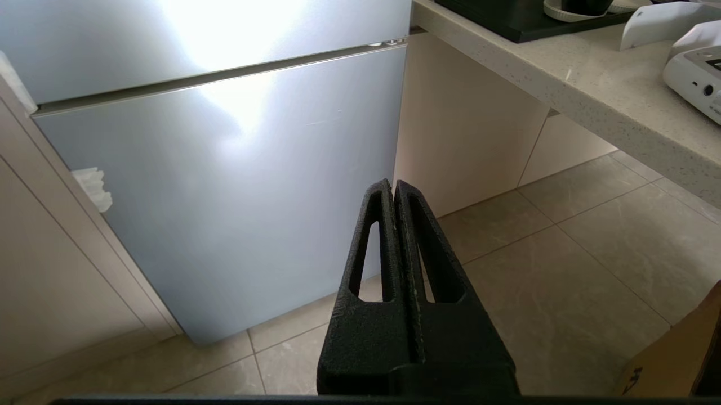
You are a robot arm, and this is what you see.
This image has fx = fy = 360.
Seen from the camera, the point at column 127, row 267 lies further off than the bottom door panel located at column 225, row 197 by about 10.9 cm.
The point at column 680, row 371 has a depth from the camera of 72.1 cm.
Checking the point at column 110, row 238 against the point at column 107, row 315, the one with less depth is the point at column 110, row 238.
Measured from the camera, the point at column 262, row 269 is 90.3 cm away.
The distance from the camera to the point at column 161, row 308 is 96.0 cm.
